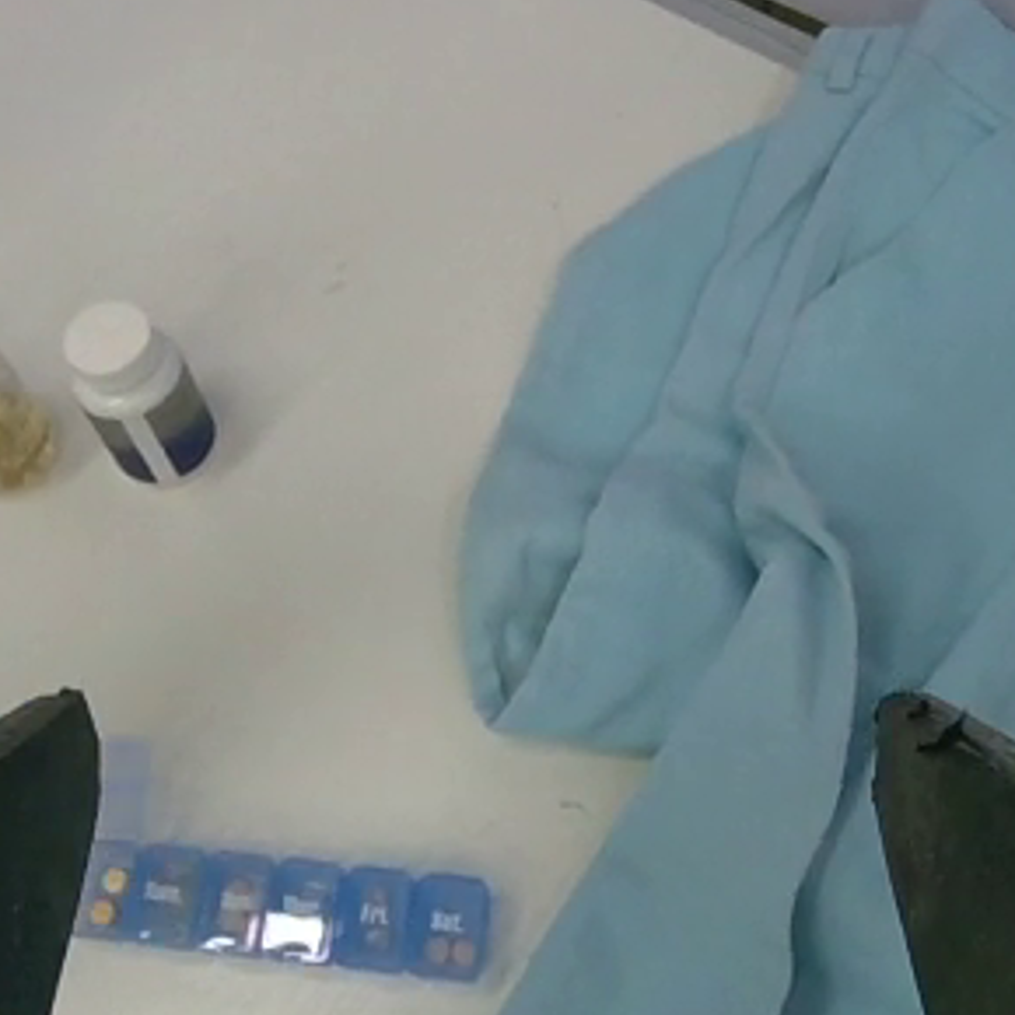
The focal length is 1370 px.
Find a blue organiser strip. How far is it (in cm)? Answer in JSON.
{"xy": [309, 911], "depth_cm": 52.7}
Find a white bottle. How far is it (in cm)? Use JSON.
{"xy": [138, 393], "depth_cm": 58.7}
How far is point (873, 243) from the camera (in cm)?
64.1
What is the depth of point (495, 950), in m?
0.534
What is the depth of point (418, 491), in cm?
63.3
